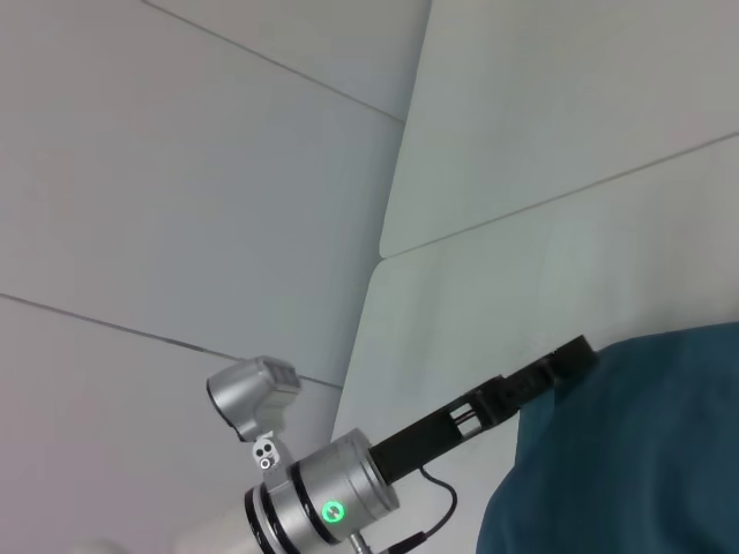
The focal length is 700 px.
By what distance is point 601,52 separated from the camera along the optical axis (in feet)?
2.013

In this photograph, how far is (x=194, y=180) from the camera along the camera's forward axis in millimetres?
858

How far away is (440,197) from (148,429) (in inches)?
17.04

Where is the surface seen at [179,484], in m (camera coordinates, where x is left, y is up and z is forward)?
(0.232, -0.240, 0.830)

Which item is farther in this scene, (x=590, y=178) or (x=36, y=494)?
(x=36, y=494)

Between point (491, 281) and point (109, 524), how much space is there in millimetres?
511

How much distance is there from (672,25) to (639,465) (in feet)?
1.121

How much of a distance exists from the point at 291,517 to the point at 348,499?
1.46 inches

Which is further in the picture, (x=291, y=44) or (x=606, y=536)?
(x=291, y=44)

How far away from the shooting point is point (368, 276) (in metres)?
0.947

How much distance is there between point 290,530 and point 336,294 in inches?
19.90

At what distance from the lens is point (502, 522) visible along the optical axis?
0.480m

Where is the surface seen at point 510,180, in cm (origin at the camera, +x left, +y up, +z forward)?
(-13.1, 9.7, 68.2)

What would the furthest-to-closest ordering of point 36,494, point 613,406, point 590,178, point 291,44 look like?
point 291,44 → point 36,494 → point 590,178 → point 613,406

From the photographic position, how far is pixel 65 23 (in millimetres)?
802

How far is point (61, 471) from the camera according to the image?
0.778 meters

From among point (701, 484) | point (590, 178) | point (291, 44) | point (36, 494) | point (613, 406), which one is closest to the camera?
point (701, 484)

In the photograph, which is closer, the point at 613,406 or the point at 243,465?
the point at 613,406

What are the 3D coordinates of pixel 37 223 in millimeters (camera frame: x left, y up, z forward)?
(375, 63, 782)

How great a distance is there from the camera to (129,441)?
0.809 meters

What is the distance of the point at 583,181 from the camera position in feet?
1.901

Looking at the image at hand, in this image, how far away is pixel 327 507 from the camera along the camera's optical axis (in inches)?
17.47

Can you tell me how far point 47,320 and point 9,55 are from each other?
29.4 cm
